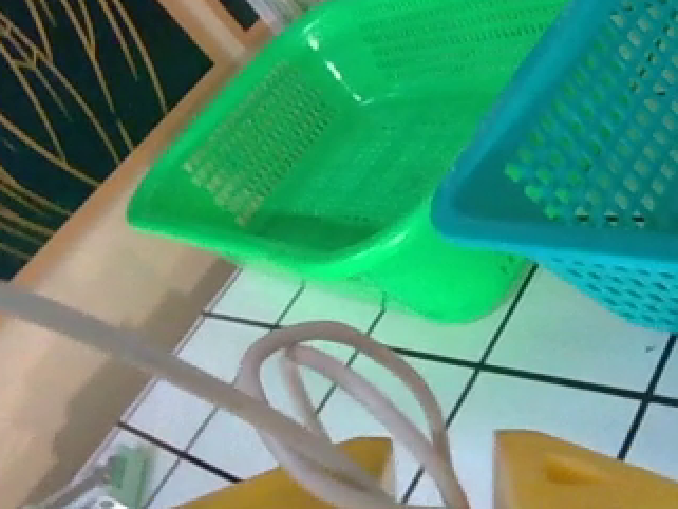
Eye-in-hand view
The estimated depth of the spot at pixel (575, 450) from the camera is 8cm.
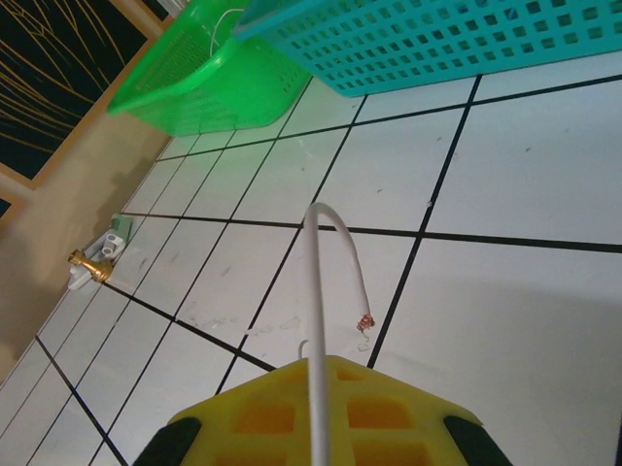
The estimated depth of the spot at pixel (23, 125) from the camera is 55cm.
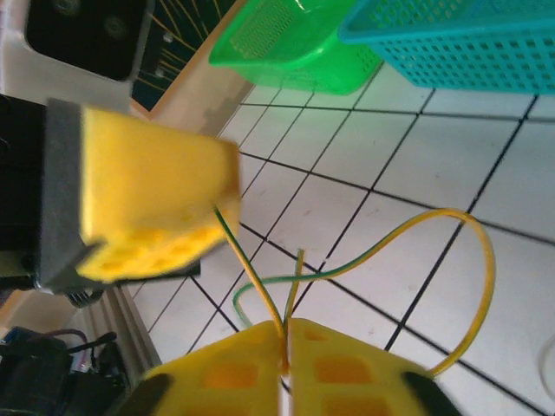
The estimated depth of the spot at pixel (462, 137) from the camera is 31cm.
